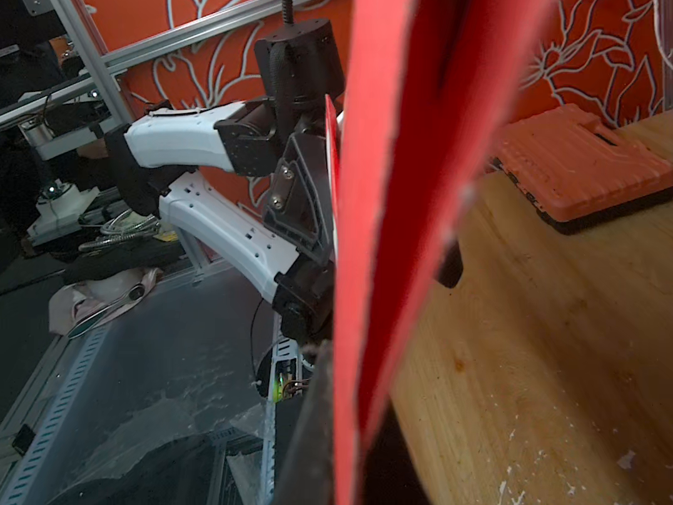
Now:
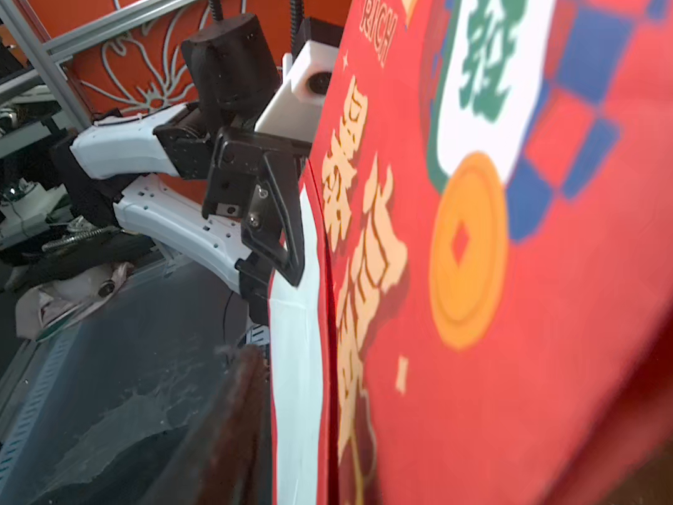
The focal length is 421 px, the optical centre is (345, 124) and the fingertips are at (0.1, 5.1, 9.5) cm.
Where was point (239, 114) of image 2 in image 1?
[305, 115]
